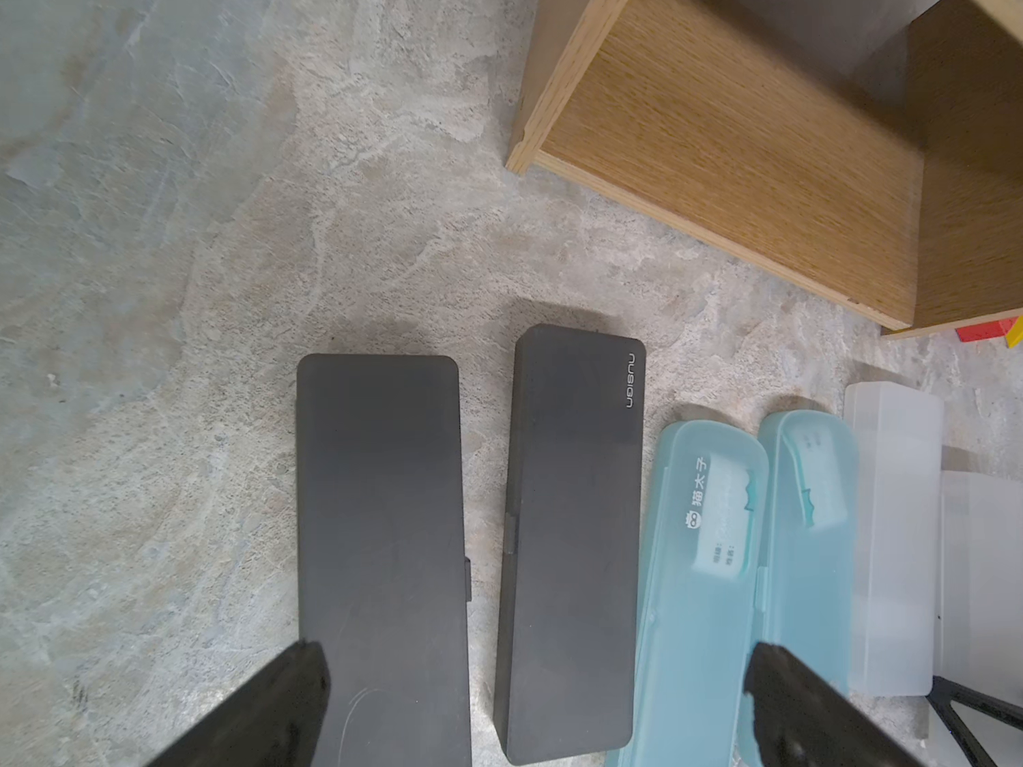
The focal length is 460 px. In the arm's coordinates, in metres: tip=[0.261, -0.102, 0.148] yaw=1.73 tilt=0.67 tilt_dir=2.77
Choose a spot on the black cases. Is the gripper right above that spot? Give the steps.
Black cases: at (384, 540)
Spot straight below the gripper: (443, 546)
Offset right in the image ≈ -0.025 m
Offset up in the image ≈ 0.005 m
Image right, in the arm's axes = (cos(yaw), sin(yaw)) = (cos(1.73), sin(1.73)) = (-0.159, 0.987)
Image up, in the arm's axes = (-sin(yaw), cos(yaw)) = (-0.987, -0.159)
Move = offset right × image right + offset up × image up = -0.025 × (-0.159, 0.987) + 0.005 × (-0.987, -0.159) = (-0.001, -0.025) m
New position = tip + move = (0.261, -0.102) + (-0.001, -0.025) = (0.260, -0.127) m
Distance to move = √((-0.001)² + (-0.025)²) = 0.025 m
Lined up (within 0.02 m)? 0.025 ≥ 0.02, so no
